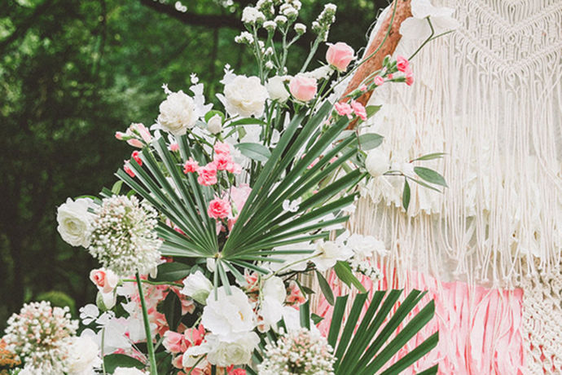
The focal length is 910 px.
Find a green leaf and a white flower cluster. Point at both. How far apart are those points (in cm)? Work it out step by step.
Green leaf: at (120, 362), depth ≈ 139.5 cm
White flower cluster: at (125, 236), depth ≈ 115.1 cm
Difference across the image ≈ 21.1 cm
Depth difference = 139.5 − 115.1 = 24.4 cm
Total distance = √(difference across the image² + depth difference²) = √(21.1² + 24.4²) = 32.3 cm
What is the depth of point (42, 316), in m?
1.07
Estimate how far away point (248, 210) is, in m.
1.35
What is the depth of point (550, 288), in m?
1.62
